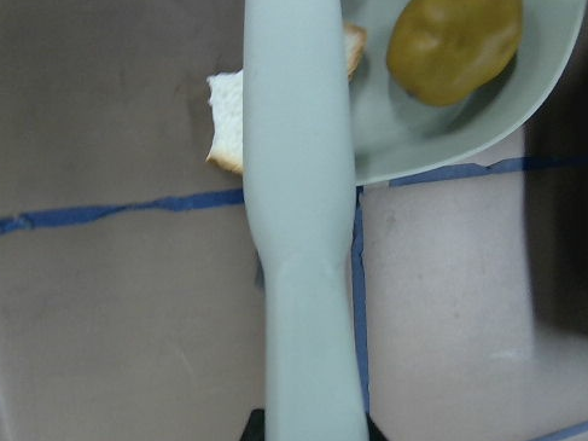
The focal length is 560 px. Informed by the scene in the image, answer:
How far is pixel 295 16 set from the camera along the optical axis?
15.9 centimetres

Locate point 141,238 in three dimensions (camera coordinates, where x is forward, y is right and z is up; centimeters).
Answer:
(33.2, -9.1, -1.1)

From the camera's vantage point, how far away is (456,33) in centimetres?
32.2

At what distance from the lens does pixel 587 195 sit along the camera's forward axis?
0.465 meters

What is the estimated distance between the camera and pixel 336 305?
13.5 centimetres

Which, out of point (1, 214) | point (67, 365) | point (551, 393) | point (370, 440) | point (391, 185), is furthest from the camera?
point (551, 393)

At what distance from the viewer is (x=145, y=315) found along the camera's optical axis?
1.112 feet

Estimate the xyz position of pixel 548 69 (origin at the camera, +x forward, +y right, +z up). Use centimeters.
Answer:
(32.8, 14.5, 8.6)

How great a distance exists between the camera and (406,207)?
40.1cm

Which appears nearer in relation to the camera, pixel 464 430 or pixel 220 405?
pixel 220 405

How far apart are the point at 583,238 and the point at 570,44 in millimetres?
202

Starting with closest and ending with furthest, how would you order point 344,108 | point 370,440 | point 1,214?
point 370,440, point 344,108, point 1,214

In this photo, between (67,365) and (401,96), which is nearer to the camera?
(67,365)

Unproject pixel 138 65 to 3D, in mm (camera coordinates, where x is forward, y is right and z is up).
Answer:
(317, -88, 87)

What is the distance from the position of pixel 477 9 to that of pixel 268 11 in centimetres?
19.9

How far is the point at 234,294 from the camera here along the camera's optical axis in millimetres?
360

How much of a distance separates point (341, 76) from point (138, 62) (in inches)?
7.59

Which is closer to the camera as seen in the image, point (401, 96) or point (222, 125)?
point (222, 125)

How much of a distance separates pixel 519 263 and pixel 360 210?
15.1cm

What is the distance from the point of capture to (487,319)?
1.450 ft

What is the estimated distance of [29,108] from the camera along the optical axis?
300 mm

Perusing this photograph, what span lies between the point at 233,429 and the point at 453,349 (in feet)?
0.588

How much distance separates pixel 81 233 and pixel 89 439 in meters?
0.127
